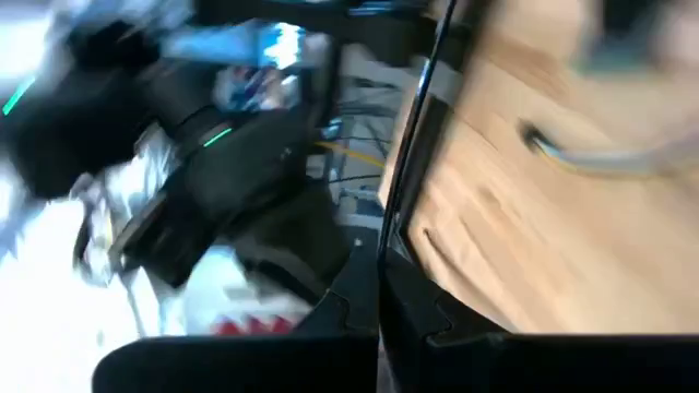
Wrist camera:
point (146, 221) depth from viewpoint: 181 mm
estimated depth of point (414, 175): 696 mm
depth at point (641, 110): 303 mm
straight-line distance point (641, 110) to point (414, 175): 414 mm
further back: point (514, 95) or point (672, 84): point (514, 95)
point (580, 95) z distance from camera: 360 mm
